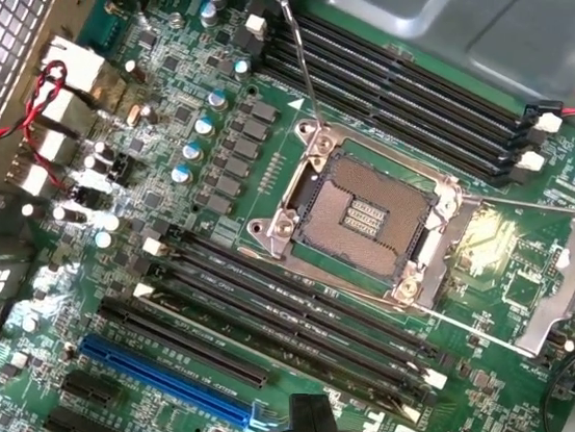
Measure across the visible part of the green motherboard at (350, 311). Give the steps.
Physical span ≈ 27.3 cm
Endpoints: (33, 236), (557, 361)
Span in pixels = √((557 − 33)² + (361 − 236)²) = 539 px
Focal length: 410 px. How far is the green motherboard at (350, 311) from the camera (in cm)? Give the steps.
Distance from the camera = focal length × physical span / span in pixels = 410 × 27.3 / 539 = 20.8 cm
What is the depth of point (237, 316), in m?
0.206
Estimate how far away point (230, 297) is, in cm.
20.6
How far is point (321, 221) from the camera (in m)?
0.209
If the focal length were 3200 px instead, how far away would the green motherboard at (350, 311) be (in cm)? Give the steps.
Distance from the camera = focal length × physical span / span in pixels = 3200 × 27.3 / 539 = 162.1 cm
